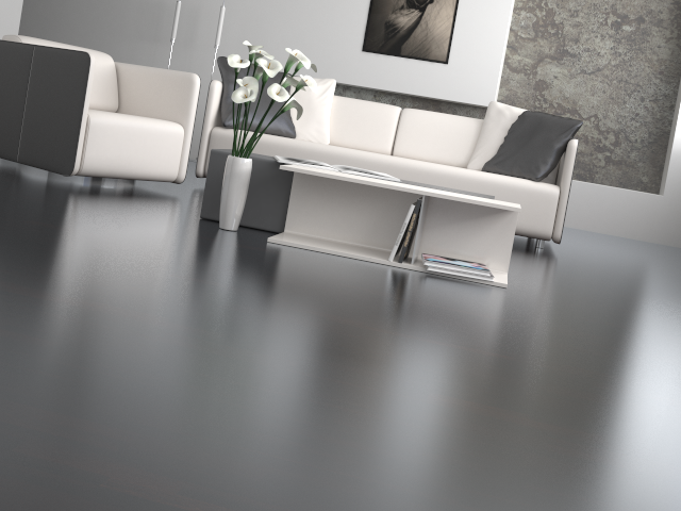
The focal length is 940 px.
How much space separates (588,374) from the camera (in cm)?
241

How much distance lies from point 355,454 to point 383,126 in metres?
4.71

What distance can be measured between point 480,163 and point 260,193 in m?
2.18

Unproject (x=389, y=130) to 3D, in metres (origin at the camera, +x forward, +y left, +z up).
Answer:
(6.09, -0.32, 0.82)

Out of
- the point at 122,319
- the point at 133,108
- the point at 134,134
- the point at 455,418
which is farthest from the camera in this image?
the point at 133,108

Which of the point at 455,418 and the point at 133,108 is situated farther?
the point at 133,108

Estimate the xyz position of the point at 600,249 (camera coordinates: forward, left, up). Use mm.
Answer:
(6115, -1689, 42)

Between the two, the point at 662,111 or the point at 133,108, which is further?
the point at 662,111

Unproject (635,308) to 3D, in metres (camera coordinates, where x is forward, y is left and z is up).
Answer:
(3.72, -1.16, -0.20)

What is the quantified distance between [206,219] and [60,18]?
5.14 metres

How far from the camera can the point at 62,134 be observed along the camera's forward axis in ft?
14.9

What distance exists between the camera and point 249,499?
4.24 ft

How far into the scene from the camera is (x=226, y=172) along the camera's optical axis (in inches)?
154

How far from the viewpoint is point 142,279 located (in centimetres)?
262

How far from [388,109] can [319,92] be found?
47cm

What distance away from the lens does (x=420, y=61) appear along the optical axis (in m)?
7.81

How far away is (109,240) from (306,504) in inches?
80.8

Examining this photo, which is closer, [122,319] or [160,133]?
[122,319]

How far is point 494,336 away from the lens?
267 centimetres

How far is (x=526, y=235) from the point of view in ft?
17.9

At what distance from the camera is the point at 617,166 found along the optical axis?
7832mm

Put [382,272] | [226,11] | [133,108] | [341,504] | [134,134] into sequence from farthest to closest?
[226,11]
[133,108]
[134,134]
[382,272]
[341,504]

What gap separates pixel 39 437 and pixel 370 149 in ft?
15.9
